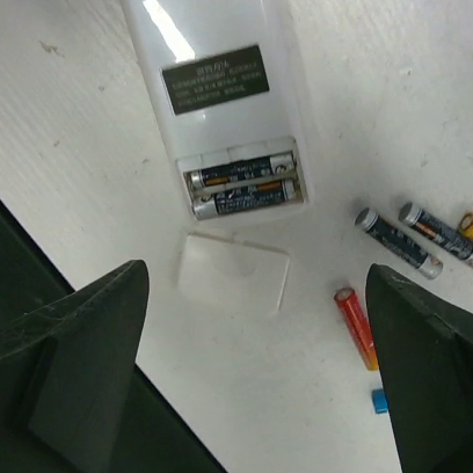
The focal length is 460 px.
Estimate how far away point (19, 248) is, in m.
0.220
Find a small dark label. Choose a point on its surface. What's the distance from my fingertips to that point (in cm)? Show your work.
Where the fingertips would meet: pixel (255, 272), depth ≈ 14.9 cm
Small dark label: pixel (228, 77), depth ≈ 16.4 cm
Ahead = object depth - fingertip depth = 16.4 - 14.9 = 1.5 cm
Right of the fingertips ≈ -1.0 cm
Down from the fingertips ≈ -6.8 cm
Total distance = sqrt(ahead^2 + right^2 + down^2) = sqrt(1.5^2 + (-1.0)^2 + (-6.8)^2) = 7.0 cm
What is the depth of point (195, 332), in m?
0.229
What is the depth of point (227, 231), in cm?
20.6
